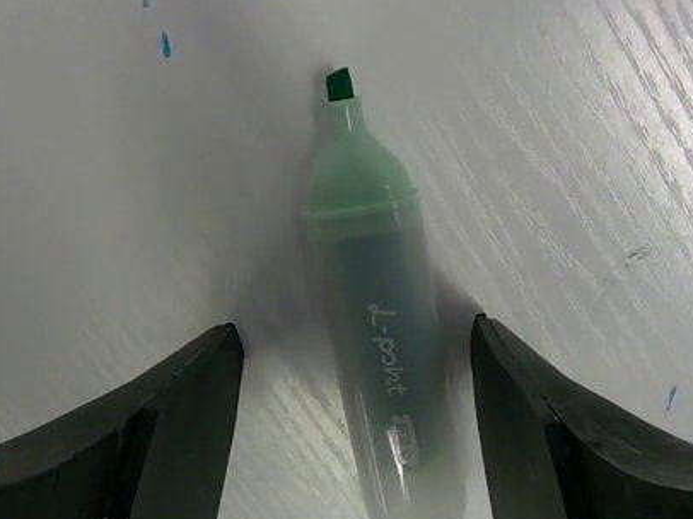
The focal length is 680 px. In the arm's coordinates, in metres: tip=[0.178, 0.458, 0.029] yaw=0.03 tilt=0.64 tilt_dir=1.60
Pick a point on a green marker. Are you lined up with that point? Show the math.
Green marker: at (362, 217)
Going straight down, the gripper lands at: (355, 336)
Error right in the picture ≈ 0.003 m
Error up in the picture ≈ 0.028 m
Picture right, in the arm's axes = (cos(yaw), sin(yaw)) = (cos(0.03), sin(0.03)) = (1.000, 0.030)
Picture up, in the arm's axes = (-sin(yaw), cos(yaw)) = (-0.030, 1.000)
Move = error right × picture right + error up × picture up = 0.003 × (1.000, 0.030) + 0.028 × (-0.030, 1.000) = (0.002, 0.028) m
New position = tip + move = (0.178, 0.458) + (0.002, 0.028) = (0.180, 0.486) m
Distance to move = √(0.002² + 0.028²) = 0.028 m
Lined up (within 0.02 m)? 0.028 ≥ 0.02, so no
